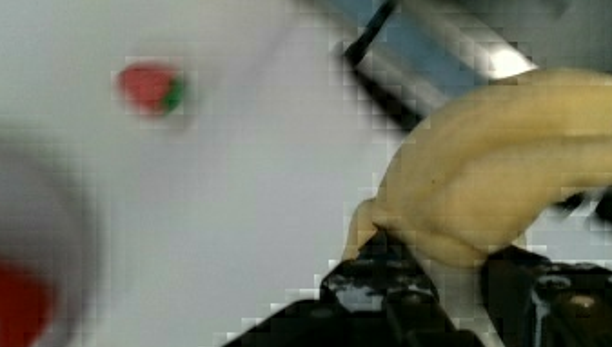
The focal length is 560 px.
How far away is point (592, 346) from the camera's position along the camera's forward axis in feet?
0.338

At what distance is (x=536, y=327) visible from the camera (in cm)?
12.8

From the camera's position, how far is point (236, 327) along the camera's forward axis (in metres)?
0.528

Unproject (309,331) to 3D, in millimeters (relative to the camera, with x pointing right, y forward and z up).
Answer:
(1, 103, -29)

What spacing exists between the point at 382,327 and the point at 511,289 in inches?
2.13

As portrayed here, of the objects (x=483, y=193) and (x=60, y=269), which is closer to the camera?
(x=483, y=193)

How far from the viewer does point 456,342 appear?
0.294 ft

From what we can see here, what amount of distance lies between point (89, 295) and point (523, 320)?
0.484 m

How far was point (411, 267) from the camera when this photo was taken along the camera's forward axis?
13.3 cm

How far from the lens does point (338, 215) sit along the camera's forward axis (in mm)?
523

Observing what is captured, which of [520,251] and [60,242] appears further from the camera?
[60,242]

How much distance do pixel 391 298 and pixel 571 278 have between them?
0.046 m

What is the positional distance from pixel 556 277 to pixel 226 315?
17.15 inches

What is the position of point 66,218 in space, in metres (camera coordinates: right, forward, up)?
(-0.227, 0.545, -0.043)

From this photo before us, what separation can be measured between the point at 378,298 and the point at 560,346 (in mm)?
42

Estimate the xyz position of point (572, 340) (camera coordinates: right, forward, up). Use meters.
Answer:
(0.054, 0.114, -0.034)

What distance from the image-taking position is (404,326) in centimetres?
10.2

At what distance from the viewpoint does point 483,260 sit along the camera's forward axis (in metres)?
0.148

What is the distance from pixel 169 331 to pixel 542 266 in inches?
17.93

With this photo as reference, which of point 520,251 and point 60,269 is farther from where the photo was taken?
point 60,269

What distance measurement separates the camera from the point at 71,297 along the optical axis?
54.0 cm
